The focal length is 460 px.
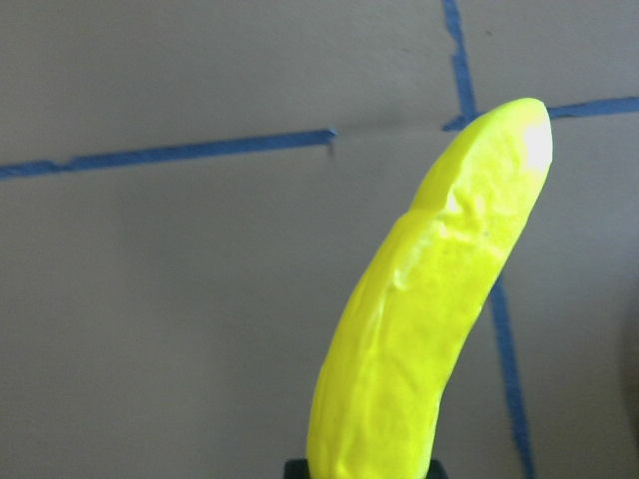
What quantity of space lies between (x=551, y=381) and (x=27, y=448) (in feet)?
1.050

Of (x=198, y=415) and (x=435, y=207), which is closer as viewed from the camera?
(x=435, y=207)

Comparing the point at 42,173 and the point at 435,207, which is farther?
the point at 42,173

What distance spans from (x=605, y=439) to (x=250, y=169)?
0.267 metres

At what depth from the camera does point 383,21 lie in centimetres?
30.5

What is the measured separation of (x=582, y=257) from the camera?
0.281 metres

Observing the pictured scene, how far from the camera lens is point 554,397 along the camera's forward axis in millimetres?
271

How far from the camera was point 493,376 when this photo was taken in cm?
27.4

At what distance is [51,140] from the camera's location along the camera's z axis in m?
0.306

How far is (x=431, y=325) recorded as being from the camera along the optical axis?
135 mm

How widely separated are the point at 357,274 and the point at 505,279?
0.294ft

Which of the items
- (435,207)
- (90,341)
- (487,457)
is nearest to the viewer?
(435,207)

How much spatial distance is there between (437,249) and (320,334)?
0.159m

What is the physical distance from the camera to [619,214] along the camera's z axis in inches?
11.13

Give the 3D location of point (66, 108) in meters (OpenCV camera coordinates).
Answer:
(-0.170, -0.087, 0.308)

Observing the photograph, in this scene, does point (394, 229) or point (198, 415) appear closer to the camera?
point (394, 229)

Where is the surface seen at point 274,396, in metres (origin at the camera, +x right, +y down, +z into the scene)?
(-0.028, 0.096, 0.279)

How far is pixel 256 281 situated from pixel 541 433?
19.1cm

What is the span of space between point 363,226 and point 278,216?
0.055 m

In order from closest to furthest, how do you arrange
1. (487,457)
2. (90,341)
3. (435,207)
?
(435,207) < (487,457) < (90,341)

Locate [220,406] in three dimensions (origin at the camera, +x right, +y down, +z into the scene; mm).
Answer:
(-61, 102, 280)

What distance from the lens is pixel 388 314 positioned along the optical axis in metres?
0.132

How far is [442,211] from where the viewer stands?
141mm
